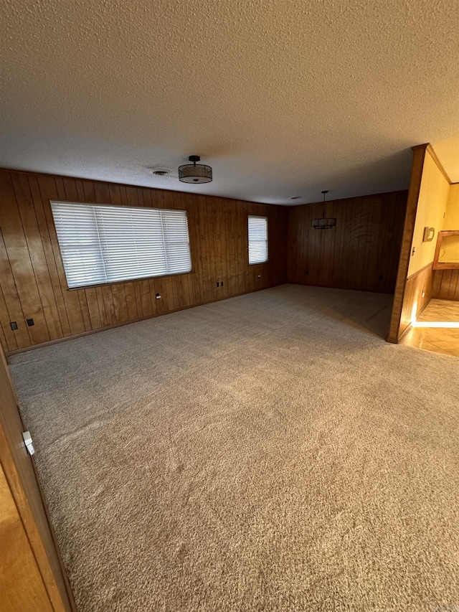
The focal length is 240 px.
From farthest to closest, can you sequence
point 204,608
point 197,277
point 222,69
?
point 197,277
point 222,69
point 204,608

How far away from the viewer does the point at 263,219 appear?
6562 mm

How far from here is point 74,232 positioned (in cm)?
358

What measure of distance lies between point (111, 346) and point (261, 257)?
4.63 metres

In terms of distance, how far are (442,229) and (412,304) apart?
7.84 feet

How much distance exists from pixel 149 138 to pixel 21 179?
2022 mm

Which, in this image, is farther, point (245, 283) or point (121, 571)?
point (245, 283)

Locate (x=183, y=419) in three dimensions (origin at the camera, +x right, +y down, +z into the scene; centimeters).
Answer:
(-36, 90, 195)

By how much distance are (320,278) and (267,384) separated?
5416 millimetres

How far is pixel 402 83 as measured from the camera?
157cm

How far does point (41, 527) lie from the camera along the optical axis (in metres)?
0.64

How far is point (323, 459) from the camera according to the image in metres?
1.55

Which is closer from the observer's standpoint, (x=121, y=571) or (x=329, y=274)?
(x=121, y=571)

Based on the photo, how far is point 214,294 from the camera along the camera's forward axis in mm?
5621

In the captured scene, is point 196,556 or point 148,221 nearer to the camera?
point 196,556

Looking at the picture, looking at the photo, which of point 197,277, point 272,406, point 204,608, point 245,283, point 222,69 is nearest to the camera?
point 204,608

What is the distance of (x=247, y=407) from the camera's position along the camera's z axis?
205cm

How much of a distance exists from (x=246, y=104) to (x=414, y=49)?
3.19 ft

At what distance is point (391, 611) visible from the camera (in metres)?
0.91

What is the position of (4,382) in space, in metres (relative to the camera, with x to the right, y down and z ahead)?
(-1.12, 0.38, 1.22)

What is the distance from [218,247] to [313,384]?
3948mm

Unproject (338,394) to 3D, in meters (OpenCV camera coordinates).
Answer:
(0.97, 0.79, 2.18)

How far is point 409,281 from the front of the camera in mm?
3145
